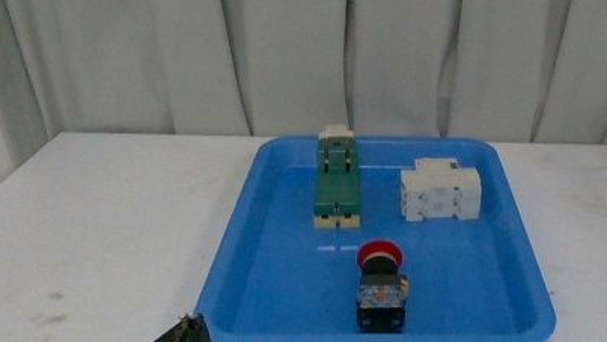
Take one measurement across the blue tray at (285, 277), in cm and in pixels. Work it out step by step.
Actual span ≈ 26.3 cm
Edge pixels: (221, 243), (530, 247)
Span in the image = √((530 − 221)² + (247 − 243)²) = 309 px
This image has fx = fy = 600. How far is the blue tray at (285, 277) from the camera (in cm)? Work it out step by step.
Distance = focal length × actual span ÷ span in the image = 600 × 26.3 ÷ 309 = 51.1 cm
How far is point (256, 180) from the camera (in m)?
0.601
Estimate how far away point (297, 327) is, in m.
0.473
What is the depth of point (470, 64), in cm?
66.9
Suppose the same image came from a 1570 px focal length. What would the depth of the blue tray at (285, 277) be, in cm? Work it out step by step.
Distance = focal length × actual span ÷ span in the image = 1570 × 26.3 ÷ 309 = 133.6 cm
